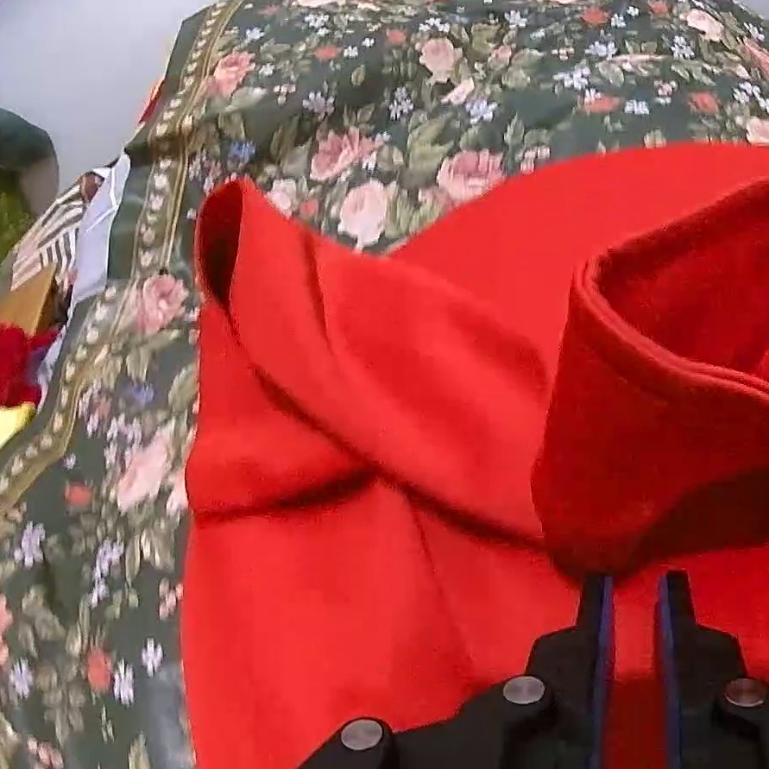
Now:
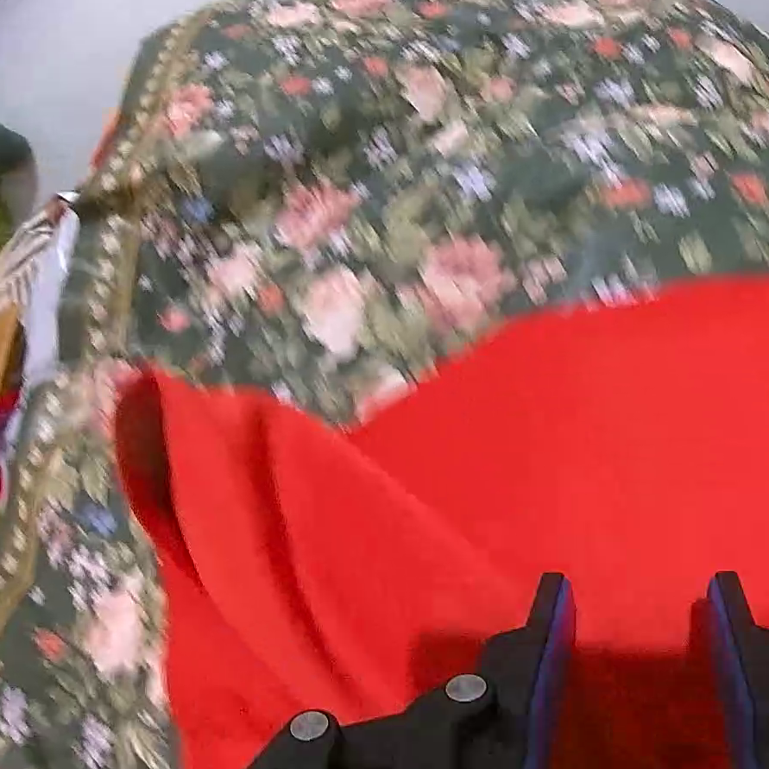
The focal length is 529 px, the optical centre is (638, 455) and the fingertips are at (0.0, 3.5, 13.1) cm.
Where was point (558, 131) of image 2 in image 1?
[550, 74]
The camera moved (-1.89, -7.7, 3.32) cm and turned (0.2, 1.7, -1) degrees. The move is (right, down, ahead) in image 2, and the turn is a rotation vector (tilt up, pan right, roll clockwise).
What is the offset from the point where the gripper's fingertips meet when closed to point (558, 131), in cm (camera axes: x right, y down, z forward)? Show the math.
Same point in image 1: (550, 74)
Lens distortion: too large to triangulate
Depth ~ 23.5 cm
Right of the camera ~ -4.1 cm
Down from the camera ~ -16.8 cm
From the fingertips = (right, down, depth) - fingertips = (-4.1, -16.8, 23.5) - (0.0, 3.5, 13.1) = (-4.1, -20.3, 10.4) cm
Between the fingers? no
